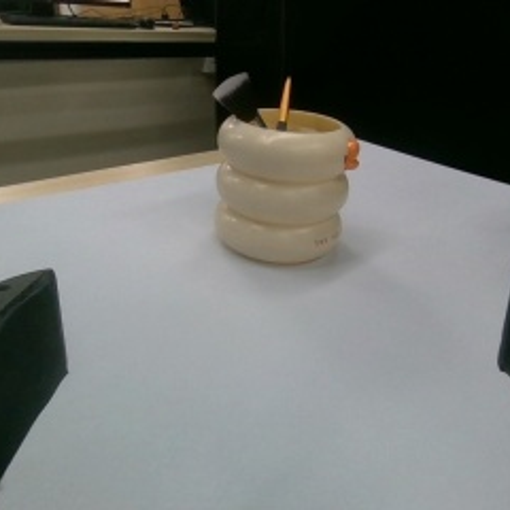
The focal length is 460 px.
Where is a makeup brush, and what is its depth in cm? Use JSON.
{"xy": [234, 92], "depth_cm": 32.0}
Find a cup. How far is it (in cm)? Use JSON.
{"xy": [281, 173], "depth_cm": 31.4}
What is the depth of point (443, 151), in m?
1.029
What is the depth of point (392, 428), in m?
0.219
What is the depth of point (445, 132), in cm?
101.0
